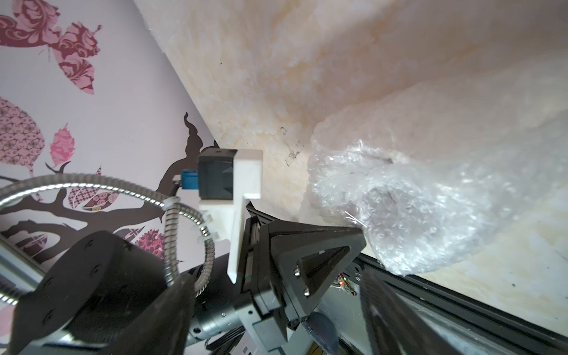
| distance from fingertips to the bubble wrap sheet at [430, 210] | 3.5 inches. |
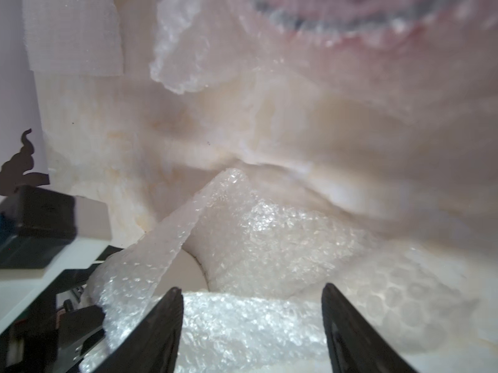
| distance from fingertips to the bubble wrap sheet at [269, 250] | 2.9 inches. |
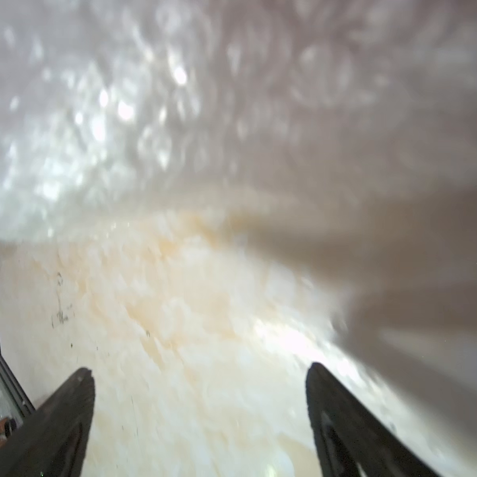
| distance from fingertips to the bubble wrap at [366, 103] | 4.2 inches. |
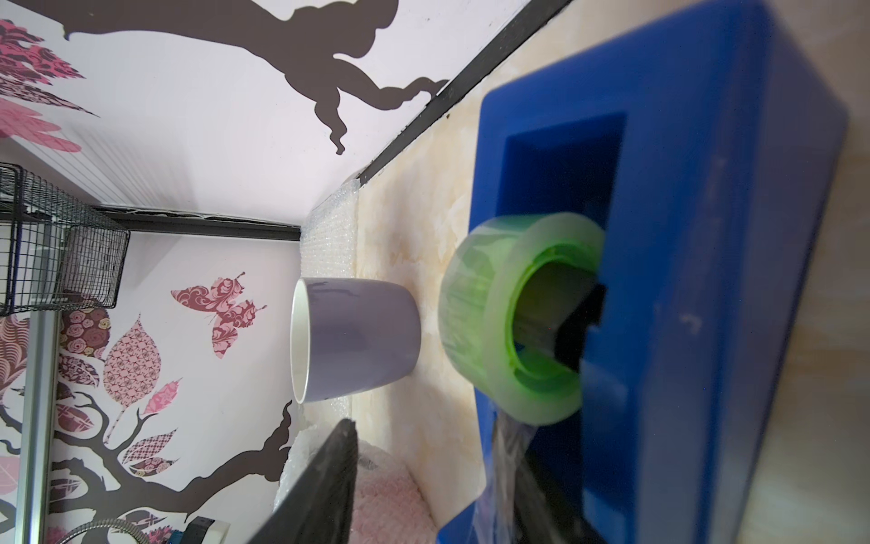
| distance from fingertips to the pale lavender mug | 5.2 inches. |
